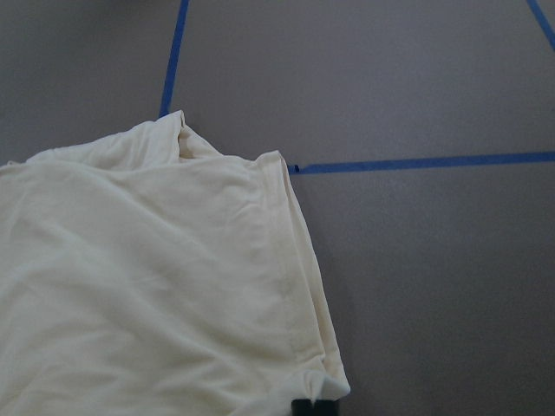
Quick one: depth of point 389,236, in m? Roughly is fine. 0.31
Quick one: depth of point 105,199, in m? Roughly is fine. 0.32
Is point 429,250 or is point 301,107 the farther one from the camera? point 301,107
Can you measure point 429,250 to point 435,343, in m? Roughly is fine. 0.07
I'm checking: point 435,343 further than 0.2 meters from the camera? Yes
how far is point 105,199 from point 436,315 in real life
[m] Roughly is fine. 0.26
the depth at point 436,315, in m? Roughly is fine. 0.27
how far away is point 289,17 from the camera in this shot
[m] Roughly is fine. 0.46
